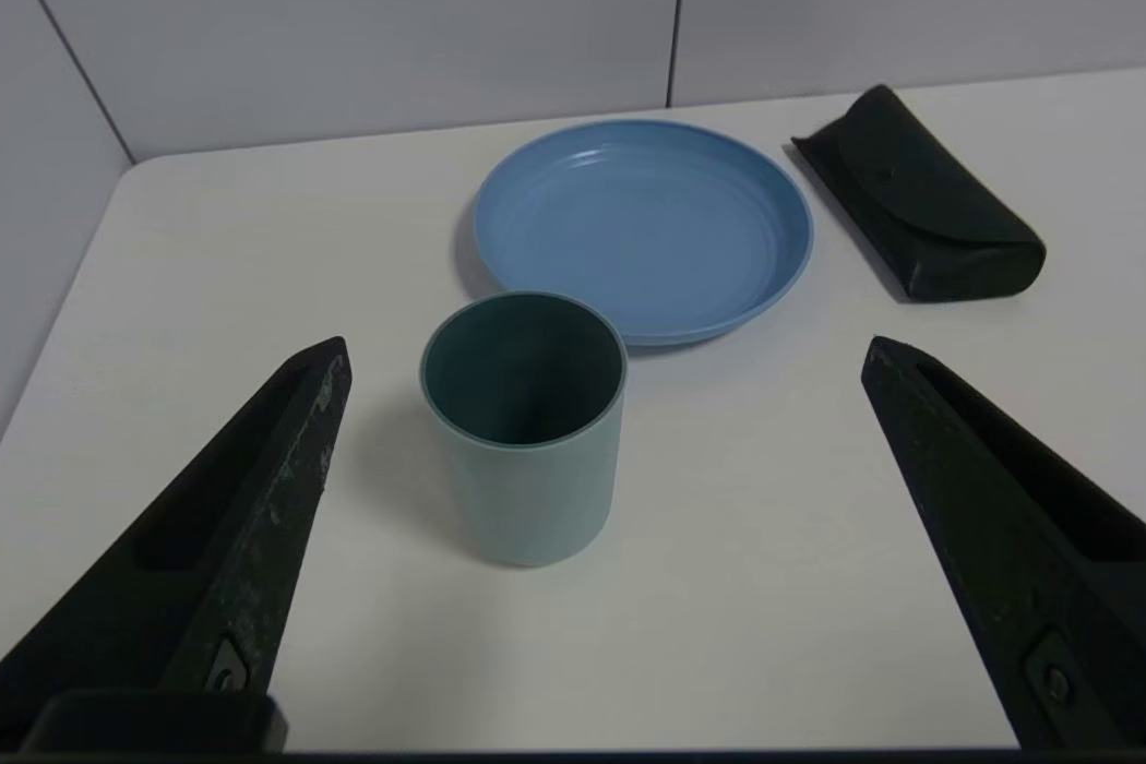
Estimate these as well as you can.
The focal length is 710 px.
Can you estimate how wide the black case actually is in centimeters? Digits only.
7.0
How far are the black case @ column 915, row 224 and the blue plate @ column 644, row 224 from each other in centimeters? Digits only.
15.4
